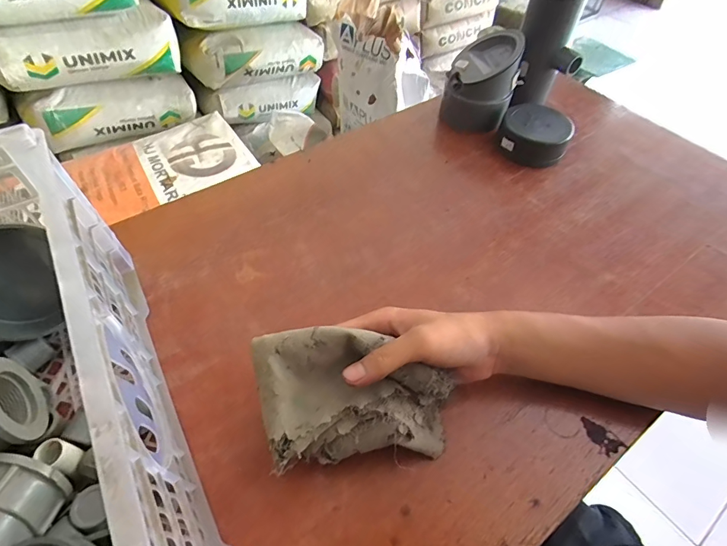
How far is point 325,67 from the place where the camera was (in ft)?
4.027

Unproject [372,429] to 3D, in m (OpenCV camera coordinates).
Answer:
(0.006, 0.112, 0.287)

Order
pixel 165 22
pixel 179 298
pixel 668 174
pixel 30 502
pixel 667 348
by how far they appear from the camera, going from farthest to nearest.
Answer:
1. pixel 165 22
2. pixel 668 174
3. pixel 179 298
4. pixel 667 348
5. pixel 30 502

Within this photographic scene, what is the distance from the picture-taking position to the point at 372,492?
0.302 meters

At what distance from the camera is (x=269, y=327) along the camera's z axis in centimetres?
38.5

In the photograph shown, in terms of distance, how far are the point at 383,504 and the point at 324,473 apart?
4.9cm

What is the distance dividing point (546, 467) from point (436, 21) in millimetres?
1465

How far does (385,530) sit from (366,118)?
84.4cm

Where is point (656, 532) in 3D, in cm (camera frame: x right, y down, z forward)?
(64.7, 57.1, 88.3)

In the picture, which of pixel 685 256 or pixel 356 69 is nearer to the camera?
pixel 685 256

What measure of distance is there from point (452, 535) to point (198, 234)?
0.382m

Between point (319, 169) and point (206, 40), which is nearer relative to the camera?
point (319, 169)

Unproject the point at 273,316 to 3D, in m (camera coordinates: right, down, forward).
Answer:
(-0.088, 0.042, 0.390)

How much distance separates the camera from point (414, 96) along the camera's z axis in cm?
88.3

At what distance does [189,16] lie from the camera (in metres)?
0.891

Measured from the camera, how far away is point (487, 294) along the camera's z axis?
410 millimetres

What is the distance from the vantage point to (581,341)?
1.030 ft

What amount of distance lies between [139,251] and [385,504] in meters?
0.354

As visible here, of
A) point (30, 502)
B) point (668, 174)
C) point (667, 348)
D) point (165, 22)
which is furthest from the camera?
point (165, 22)

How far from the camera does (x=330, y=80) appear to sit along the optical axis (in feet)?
4.015

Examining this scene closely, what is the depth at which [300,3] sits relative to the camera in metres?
1.008

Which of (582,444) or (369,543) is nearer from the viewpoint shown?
(369,543)

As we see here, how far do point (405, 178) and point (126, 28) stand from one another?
0.737 m
